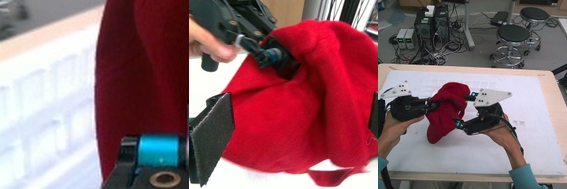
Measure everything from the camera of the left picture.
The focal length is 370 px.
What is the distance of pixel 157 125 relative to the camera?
0.141 m

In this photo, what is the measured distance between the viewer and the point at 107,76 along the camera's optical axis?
15.8 cm

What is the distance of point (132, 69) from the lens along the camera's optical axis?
14.7cm

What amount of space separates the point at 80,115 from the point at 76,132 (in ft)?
0.055

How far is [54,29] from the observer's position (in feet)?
1.919

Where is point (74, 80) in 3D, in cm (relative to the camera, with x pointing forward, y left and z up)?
(39.9, 1.7, 1.5)

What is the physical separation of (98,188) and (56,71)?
0.393ft

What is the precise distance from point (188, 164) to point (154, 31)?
0.045 meters

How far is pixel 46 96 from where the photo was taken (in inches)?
14.90

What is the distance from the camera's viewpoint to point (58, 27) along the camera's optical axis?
0.589 metres

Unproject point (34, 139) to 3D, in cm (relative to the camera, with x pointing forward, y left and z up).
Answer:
(29.4, 4.2, -3.4)

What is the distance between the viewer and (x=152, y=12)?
10.8 cm

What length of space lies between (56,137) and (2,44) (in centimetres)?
27.6

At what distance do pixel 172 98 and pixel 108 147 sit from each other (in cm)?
5.9

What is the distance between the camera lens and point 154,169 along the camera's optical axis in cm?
7.4

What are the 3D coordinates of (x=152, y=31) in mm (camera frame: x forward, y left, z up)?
(110, -18, 19)

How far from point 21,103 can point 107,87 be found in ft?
0.695

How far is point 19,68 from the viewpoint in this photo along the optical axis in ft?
1.625
